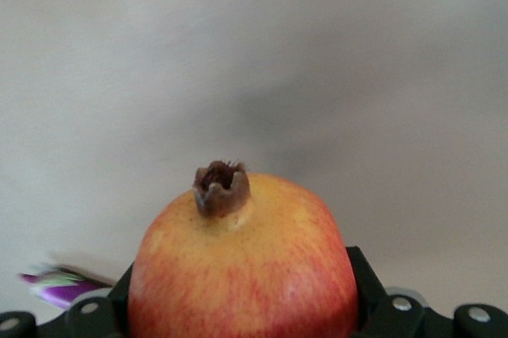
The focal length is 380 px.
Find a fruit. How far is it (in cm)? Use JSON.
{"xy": [242, 270], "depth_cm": 10.4}
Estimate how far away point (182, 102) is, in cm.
32.6
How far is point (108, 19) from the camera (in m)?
0.312
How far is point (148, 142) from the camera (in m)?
0.354
